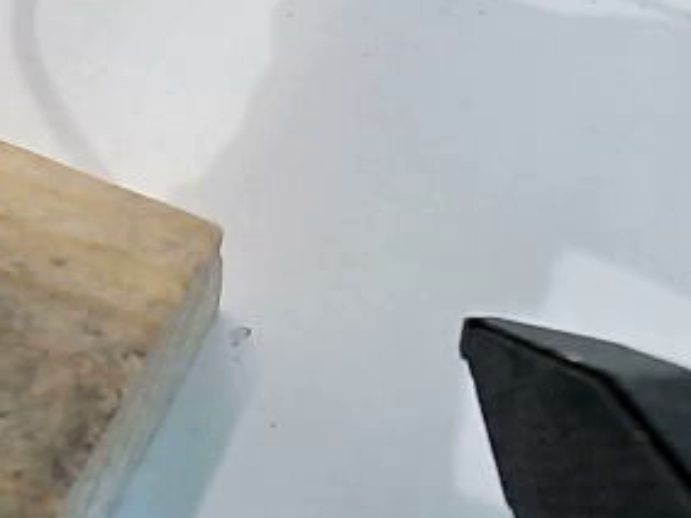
**Question:** Estimate the true distance between the spot at (277, 69) and the spot at (455, 169).
**Answer:** 4.7 cm

**Question:** does the spot at (455, 169) sit further than 10 cm away from the lens
(Y/N)
**Answer:** Y

**Question:** Say which is nearer to the lens: the spot at (377, 250) or the spot at (277, 69).
**Answer:** the spot at (377, 250)

**Question:** Is the spot at (623, 155) nearer the camera than the spot at (177, 514), or is it the reverse?
**Answer:** the spot at (177, 514)

**Question:** Is the gap between the camera and the spot at (382, 480) smaller than 28 cm? (Y/N)
**Answer:** Y

